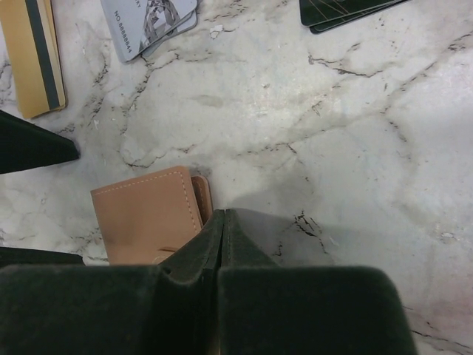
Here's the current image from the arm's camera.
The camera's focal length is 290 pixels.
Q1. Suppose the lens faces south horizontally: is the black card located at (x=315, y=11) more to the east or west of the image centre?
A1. west

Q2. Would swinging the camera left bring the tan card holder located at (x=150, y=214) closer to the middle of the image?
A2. yes

